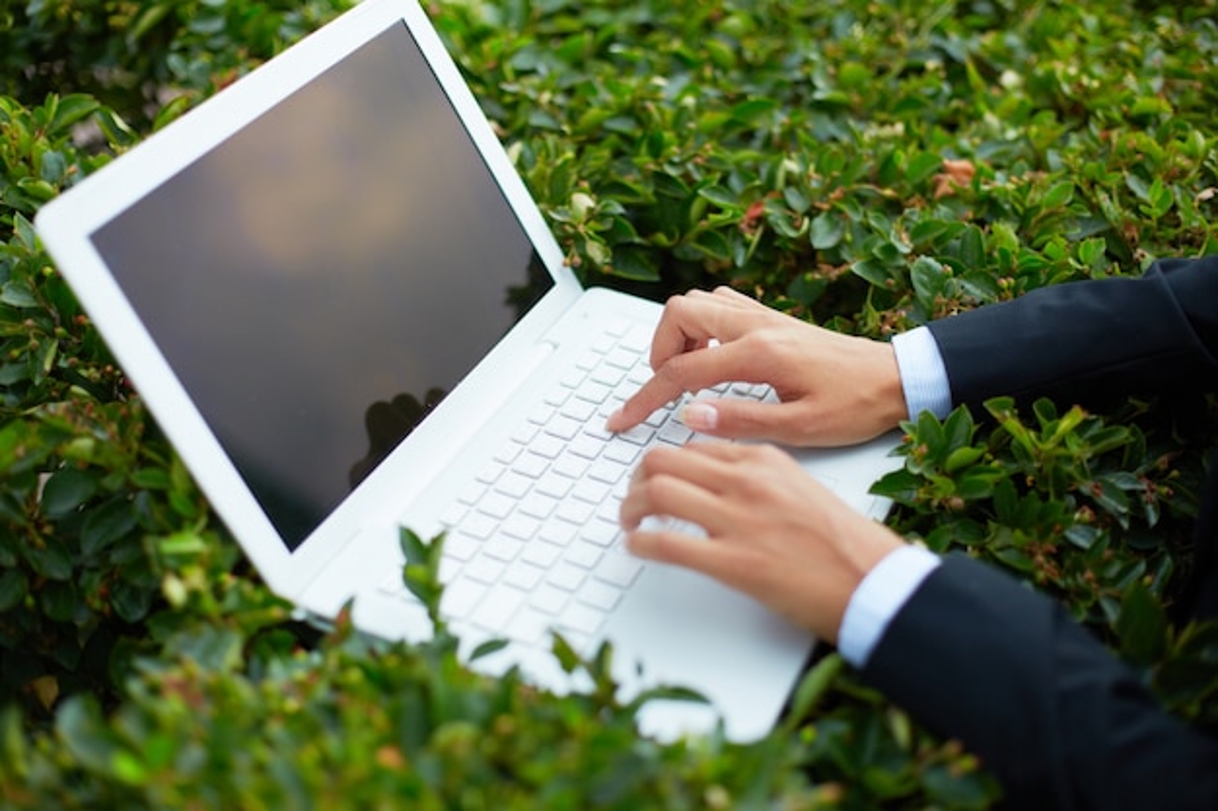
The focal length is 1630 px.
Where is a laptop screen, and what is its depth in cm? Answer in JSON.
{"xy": [327, 277], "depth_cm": 106.9}
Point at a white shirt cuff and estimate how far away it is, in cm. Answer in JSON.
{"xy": [882, 599], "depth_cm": 93.6}
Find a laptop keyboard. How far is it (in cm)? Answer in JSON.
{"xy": [557, 506], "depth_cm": 107.1}
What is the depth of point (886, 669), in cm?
92.7
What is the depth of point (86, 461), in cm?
101.6
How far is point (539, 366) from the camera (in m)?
1.19
